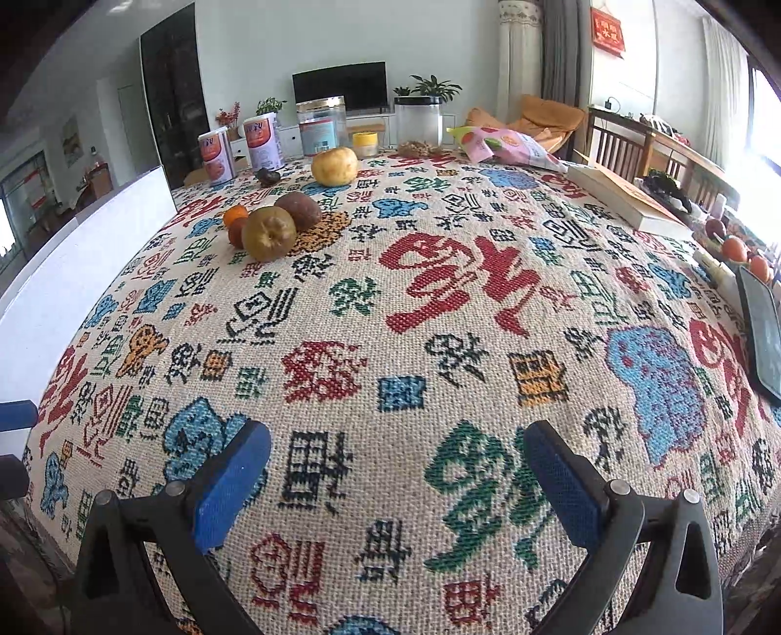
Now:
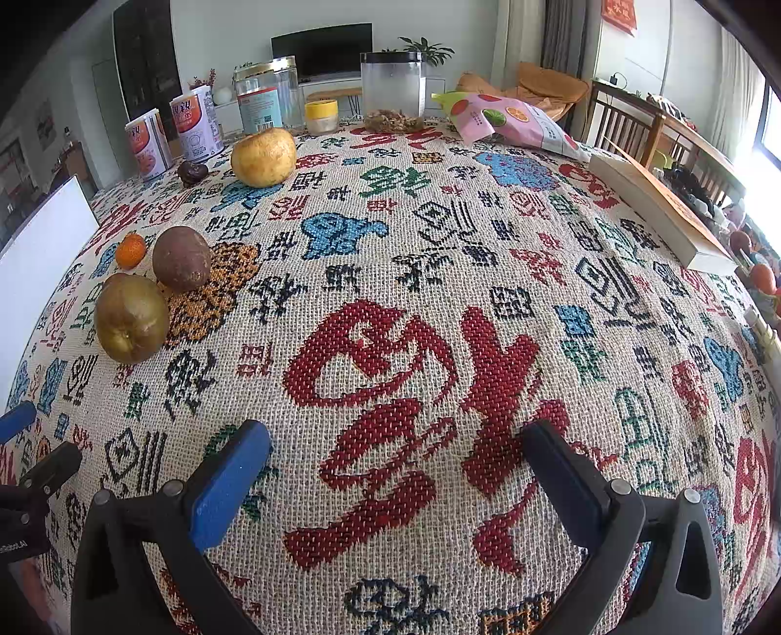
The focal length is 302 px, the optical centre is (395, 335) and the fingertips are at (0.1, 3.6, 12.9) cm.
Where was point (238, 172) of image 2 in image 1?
[318, 174]
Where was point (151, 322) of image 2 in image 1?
[290, 232]
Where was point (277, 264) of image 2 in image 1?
[362, 220]
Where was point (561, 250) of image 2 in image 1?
[534, 216]
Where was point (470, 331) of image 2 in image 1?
[480, 244]
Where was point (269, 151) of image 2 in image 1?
[343, 161]
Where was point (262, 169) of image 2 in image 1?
[338, 173]
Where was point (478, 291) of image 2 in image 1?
[483, 230]
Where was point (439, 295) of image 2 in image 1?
[461, 231]
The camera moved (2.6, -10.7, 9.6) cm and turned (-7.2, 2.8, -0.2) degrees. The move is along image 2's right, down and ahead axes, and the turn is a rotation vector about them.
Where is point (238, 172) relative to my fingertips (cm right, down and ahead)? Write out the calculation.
In image 1: (318, 174)
Lens distortion: too large to triangulate
Estimated depth ~ 21.6 cm
Right of the camera ~ -14.2 cm
Down from the camera ~ -14.8 cm
Offset = (right, down, depth) - fingertips = (-14.2, -14.8, 21.6) - (0.1, 3.6, 12.9) = (-14.3, -18.4, 8.7) cm
Between the fingers? no
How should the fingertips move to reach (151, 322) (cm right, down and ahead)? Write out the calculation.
In image 1: (290, 232)
Lens distortion: too large to triangulate
Estimated depth ~ 11.5 cm
Right of the camera ~ -12.3 cm
Down from the camera ~ -0.7 cm
Offset = (right, down, depth) - fingertips = (-12.3, -0.7, 11.5) - (0.1, 3.6, 12.9) = (-12.4, -4.3, -1.4) cm
Between the fingers? no
